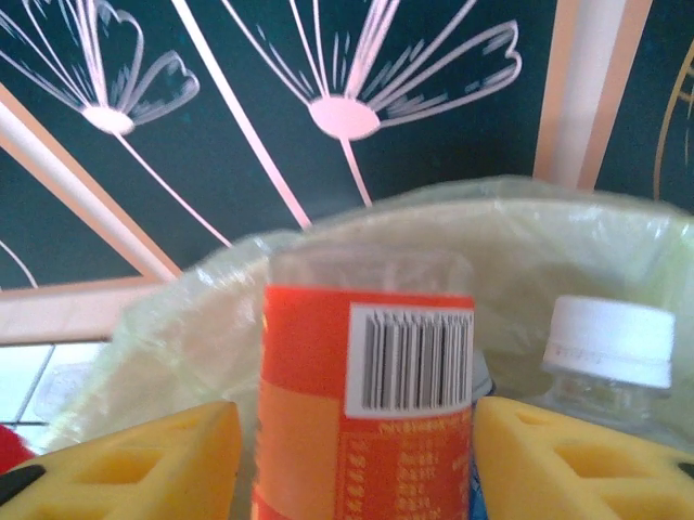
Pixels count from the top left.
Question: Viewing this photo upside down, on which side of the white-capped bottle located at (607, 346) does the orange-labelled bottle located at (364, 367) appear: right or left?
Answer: Right

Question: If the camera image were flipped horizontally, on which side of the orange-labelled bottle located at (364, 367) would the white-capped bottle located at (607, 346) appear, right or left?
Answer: Left

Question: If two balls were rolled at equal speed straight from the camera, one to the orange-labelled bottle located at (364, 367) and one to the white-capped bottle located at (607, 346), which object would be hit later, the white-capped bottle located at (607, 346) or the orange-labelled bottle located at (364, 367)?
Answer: The white-capped bottle

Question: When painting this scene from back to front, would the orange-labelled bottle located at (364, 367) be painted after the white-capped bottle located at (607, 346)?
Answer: Yes

